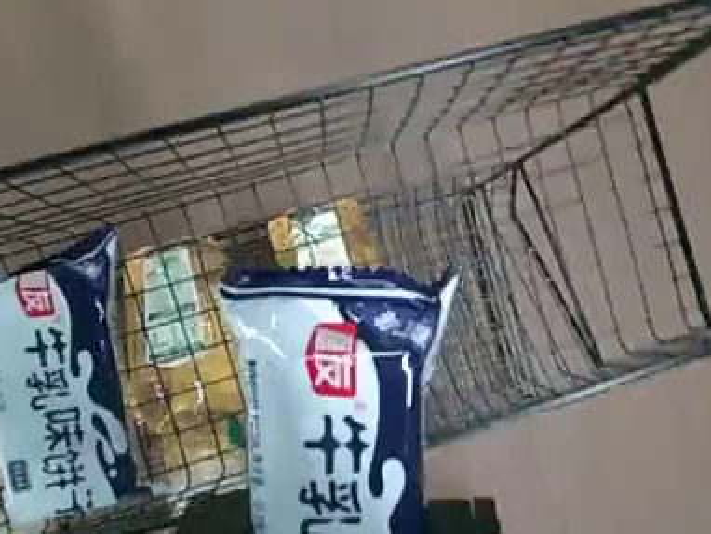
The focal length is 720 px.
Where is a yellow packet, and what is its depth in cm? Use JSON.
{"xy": [332, 231], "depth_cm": 41.3}
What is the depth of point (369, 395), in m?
0.120
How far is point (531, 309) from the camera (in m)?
0.628
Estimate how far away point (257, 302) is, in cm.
11.9
